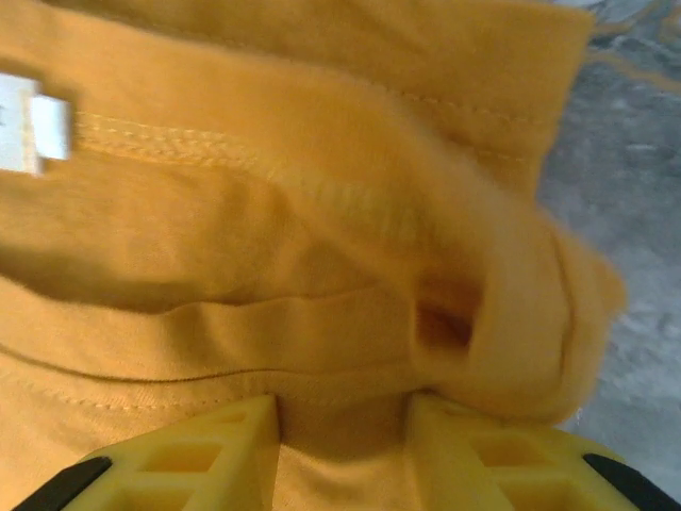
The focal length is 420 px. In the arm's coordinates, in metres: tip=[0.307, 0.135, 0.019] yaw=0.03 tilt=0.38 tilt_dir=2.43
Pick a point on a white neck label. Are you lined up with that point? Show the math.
White neck label: at (27, 138)
Spot straight below the gripper: (346, 413)
Error right in the picture ≈ -0.065 m
Error up in the picture ≈ 0.061 m
Picture right, in the arm's axes = (cos(yaw), sin(yaw)) = (cos(0.03), sin(0.03)) = (1.000, 0.030)
Picture up, in the arm's axes = (-sin(yaw), cos(yaw)) = (-0.030, 1.000)
Move = error right × picture right + error up × picture up = -0.065 × (1.000, 0.030) + 0.061 × (-0.030, 1.000) = (-0.067, 0.059) m
Target = tip + move = (0.307, 0.135) + (-0.067, 0.059) = (0.240, 0.194) m
Length of the move = √((-0.067)² + 0.059²) = 0.089 m
Lined up (within 0.02 m)? 0.089 ≥ 0.02, so no
